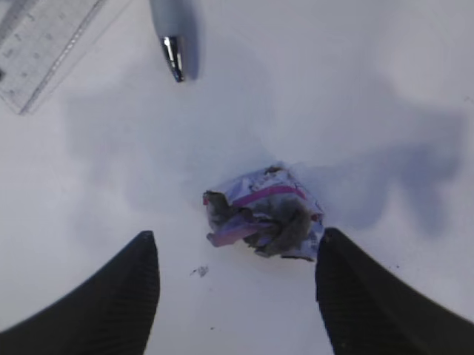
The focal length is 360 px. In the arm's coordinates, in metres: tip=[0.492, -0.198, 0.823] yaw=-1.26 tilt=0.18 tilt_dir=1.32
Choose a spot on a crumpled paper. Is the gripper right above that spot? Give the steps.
Crumpled paper: pixel (263, 214)
Spot straight below the gripper: (238, 223)
Offset right in the picture: about 0.009 m
Offset up in the picture: about 0.005 m
Picture right, in the arm's axes = (cos(yaw), sin(yaw)) = (cos(-1.26), sin(-1.26)) = (0.306, -0.952)
Picture up, in the arm's axes = (-sin(yaw), cos(yaw)) = (0.952, 0.306)
Move = offset right * picture right + offset up * picture up = 0.009 * (0.306, -0.952) + 0.005 * (0.952, 0.306) = (0.008, -0.007) m
Target = tip + move = (0.492, -0.198) + (0.008, -0.007) = (0.500, -0.205) m
Distance to move = sqrt(0.008^2 + (-0.007)^2) = 0.011 m
Lined up (within 0.02 m)? 0.011 < 0.02, so yes
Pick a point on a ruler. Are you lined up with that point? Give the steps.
Ruler: pixel (46, 46)
Spot straight below the gripper: (238, 223)
Offset right in the picture: about -0.080 m
Offset up in the picture: about 0.060 m
Picture right, in the arm's axes = (cos(yaw), sin(yaw)) = (cos(-1.26), sin(-1.26)) = (0.306, -0.952)
Picture up, in the arm's axes = (-sin(yaw), cos(yaw)) = (0.952, 0.306)
Move = offset right * picture right + offset up * picture up = -0.080 * (0.306, -0.952) + 0.060 * (0.952, 0.306) = (0.033, 0.095) m
Target = tip + move = (0.492, -0.198) + (0.033, 0.095) = (0.525, -0.103) m
Distance to move = sqrt(0.033^2 + 0.095^2) = 0.101 m
Lined up (within 0.02 m)? 0.101 >= 0.02, so no
